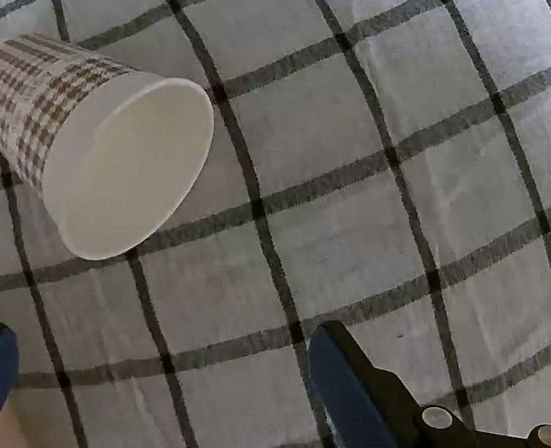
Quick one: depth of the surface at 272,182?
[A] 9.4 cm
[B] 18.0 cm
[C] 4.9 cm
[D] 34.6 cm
B
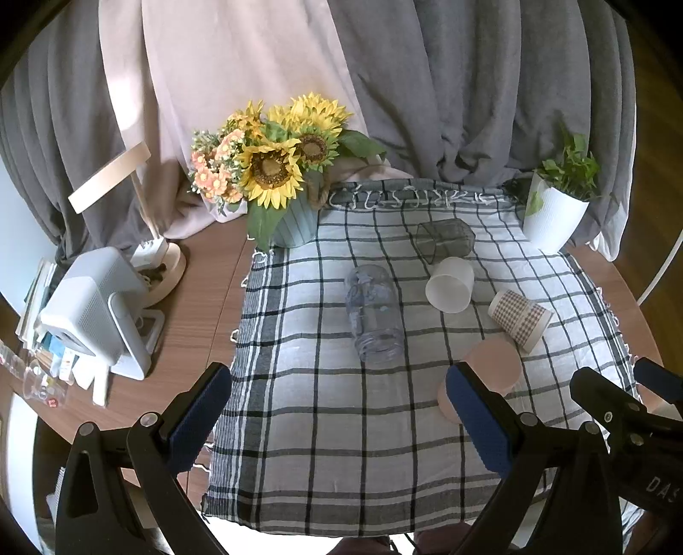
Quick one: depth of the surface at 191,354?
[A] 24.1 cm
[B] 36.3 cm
B
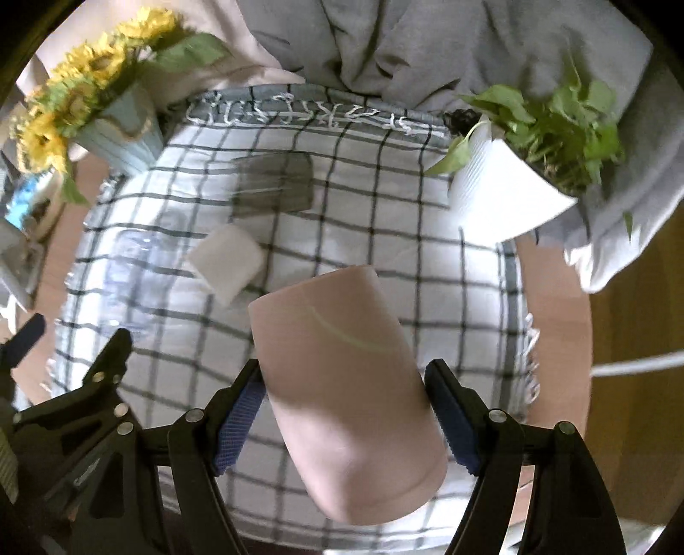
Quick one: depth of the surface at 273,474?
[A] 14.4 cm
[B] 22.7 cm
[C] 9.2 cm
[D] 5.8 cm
B
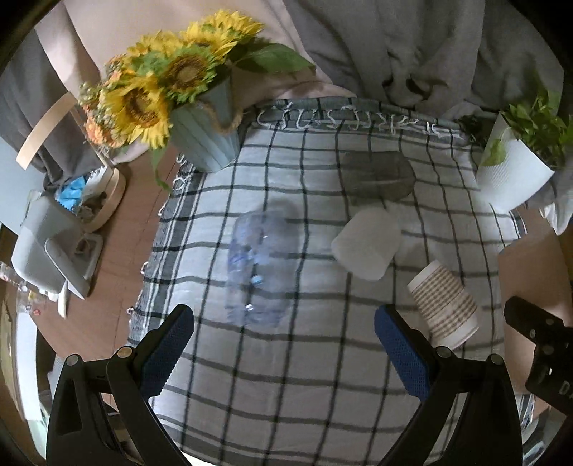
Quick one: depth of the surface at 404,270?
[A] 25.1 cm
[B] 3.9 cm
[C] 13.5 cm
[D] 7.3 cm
A
